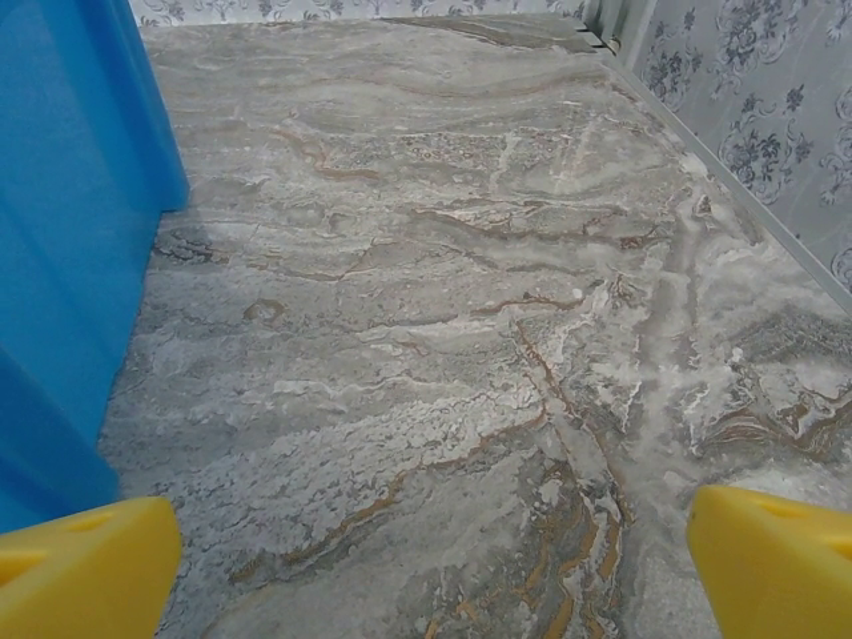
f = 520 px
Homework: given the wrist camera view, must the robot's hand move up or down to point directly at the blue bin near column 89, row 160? up
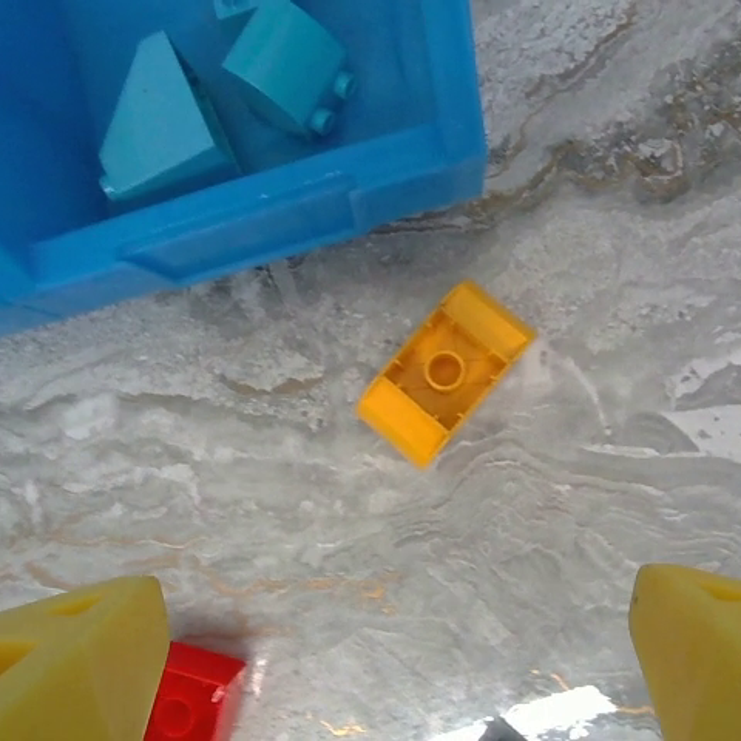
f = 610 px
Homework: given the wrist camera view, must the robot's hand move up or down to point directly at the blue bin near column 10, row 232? up
